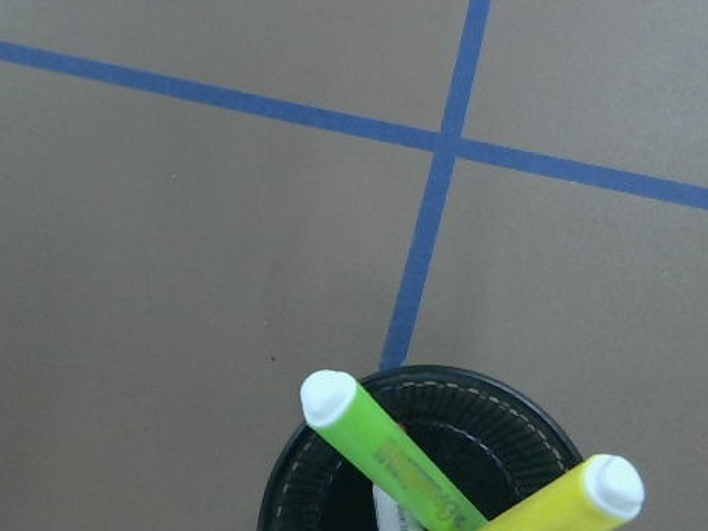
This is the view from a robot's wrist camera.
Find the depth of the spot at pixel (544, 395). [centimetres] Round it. 29
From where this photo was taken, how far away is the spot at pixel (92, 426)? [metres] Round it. 0.30
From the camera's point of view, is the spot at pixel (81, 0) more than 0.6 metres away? No
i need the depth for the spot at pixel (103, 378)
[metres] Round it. 0.31
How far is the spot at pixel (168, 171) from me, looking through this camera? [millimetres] 333
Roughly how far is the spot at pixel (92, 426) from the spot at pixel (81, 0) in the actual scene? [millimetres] 213
